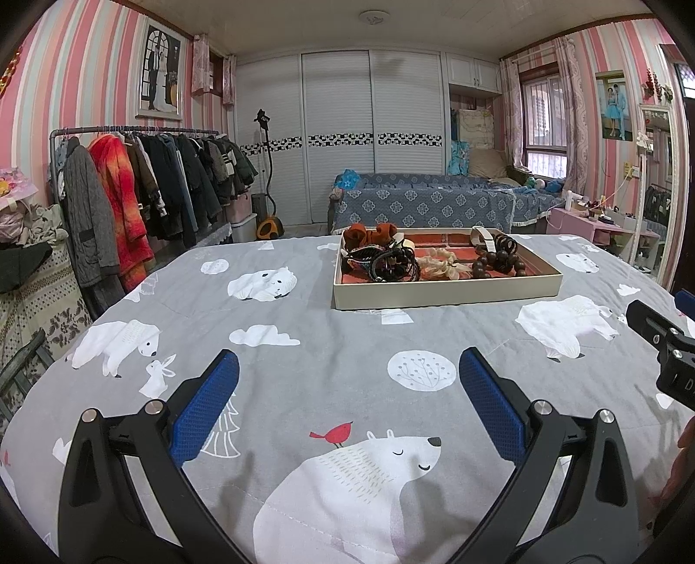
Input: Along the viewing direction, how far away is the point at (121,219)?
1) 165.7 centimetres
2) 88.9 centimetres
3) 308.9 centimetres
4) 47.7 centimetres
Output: 2
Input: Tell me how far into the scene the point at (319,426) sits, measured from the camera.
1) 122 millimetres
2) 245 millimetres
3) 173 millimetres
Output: 3
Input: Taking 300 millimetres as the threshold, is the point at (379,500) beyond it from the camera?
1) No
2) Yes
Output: 1
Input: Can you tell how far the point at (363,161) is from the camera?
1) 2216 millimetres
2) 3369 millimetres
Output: 2
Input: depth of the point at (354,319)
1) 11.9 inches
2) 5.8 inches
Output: 1
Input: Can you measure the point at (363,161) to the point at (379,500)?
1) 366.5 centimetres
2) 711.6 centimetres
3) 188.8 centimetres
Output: 1
